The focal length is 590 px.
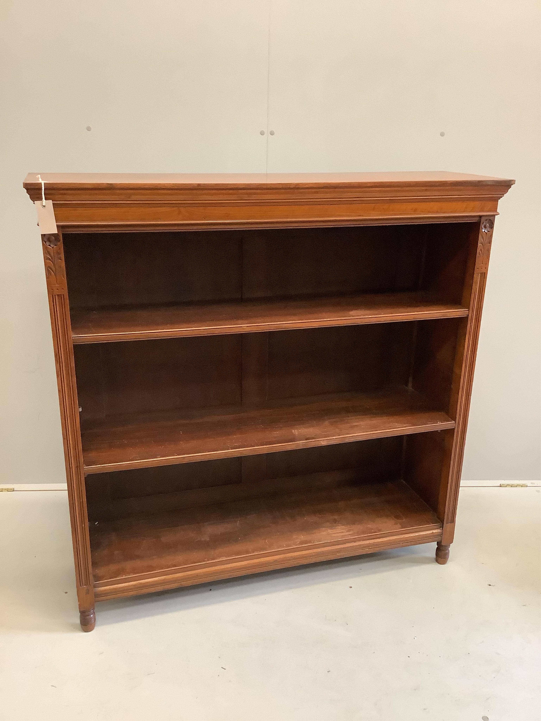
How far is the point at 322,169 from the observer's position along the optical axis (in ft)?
7.28

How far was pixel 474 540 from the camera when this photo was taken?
234 centimetres

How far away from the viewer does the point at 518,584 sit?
2.10m

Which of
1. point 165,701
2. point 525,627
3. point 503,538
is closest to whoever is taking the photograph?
point 165,701

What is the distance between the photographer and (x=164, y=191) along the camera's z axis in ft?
5.02

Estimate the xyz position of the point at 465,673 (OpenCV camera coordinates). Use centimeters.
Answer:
(58, 93, 174)

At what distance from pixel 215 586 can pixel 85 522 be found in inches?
22.1

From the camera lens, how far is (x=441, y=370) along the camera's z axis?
2.12m

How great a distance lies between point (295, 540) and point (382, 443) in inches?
23.2

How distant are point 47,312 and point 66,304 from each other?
2.64ft

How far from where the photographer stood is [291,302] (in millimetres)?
2002

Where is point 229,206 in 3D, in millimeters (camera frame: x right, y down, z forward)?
(-112, -421, 1601)

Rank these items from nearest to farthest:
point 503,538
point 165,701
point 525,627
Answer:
point 165,701 < point 525,627 < point 503,538

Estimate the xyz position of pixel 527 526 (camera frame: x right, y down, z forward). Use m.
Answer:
(1.07, 0.69, 2.45)

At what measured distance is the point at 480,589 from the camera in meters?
2.08

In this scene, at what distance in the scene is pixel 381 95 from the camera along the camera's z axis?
7.13 feet

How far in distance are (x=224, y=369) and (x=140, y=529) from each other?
652 millimetres

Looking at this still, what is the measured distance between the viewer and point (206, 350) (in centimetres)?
209

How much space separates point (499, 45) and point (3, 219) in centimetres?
193

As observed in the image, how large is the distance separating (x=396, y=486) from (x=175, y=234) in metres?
1.35

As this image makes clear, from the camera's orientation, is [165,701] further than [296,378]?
No

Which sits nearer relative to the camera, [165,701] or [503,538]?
[165,701]

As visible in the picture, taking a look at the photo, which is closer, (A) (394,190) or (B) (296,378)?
(A) (394,190)
